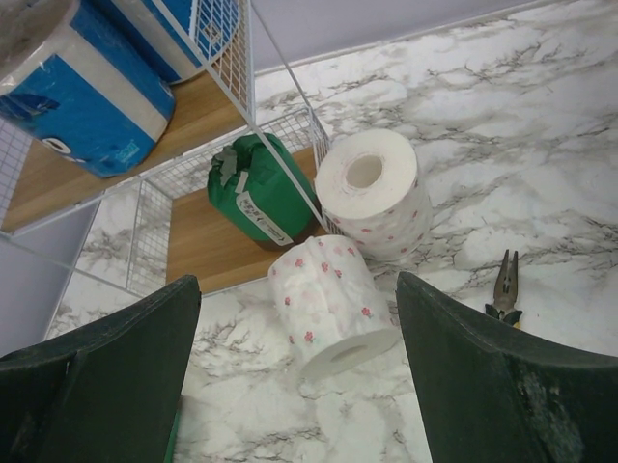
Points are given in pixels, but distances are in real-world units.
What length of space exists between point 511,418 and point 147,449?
0.09m

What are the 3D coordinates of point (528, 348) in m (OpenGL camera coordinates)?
(0.042, -0.022, -0.073)

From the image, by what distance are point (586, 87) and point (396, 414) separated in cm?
45.1

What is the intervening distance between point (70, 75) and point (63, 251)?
613mm

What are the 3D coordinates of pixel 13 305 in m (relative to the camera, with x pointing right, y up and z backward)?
(-0.529, -0.127, -0.664)

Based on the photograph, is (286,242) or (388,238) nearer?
(388,238)

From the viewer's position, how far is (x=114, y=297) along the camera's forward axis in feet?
2.09

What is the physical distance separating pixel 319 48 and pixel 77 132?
520 millimetres

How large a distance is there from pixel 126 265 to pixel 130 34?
44.4 cm

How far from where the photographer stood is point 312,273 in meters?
0.38

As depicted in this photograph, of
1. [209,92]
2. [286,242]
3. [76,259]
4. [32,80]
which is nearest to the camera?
[32,80]

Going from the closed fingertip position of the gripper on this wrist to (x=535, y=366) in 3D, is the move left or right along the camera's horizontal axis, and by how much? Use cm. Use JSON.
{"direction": "right", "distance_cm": 4.0}

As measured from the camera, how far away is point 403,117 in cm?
55.4

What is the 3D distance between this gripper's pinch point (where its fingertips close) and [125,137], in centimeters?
22.8

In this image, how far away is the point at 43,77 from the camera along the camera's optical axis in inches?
9.77

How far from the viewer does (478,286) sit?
0.41m

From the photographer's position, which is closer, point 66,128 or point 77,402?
point 77,402

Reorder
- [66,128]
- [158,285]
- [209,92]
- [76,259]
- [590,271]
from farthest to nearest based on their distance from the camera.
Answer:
[76,259] → [158,285] → [590,271] → [209,92] → [66,128]

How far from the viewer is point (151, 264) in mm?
635

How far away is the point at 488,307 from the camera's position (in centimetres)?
39.3

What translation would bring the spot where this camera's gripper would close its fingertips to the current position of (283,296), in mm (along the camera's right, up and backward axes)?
(-23, -46, -246)

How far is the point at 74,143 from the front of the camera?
287 mm

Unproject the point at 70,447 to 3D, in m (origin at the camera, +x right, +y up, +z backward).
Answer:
(-0.046, -0.041, -0.072)

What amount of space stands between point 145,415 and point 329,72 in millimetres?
653

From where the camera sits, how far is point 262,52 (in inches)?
28.60

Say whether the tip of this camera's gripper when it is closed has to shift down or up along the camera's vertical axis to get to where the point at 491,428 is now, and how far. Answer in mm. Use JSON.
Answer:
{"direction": "down", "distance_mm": 18}

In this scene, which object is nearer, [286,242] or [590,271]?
[590,271]
